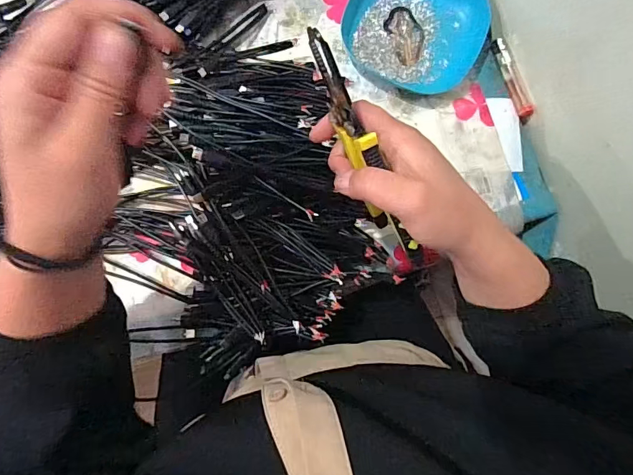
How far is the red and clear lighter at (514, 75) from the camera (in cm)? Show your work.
Endpoints: (494, 38), (529, 120)
Real size ≈ 9.2 cm
Size in the image = sqrt((529 - 494)^2 + (120 - 38)^2) = 89 px
Focal length ≈ 430 px
Depth = focal length * real size / size in the image = 430 * 9.2 / 89 = 44.4 cm
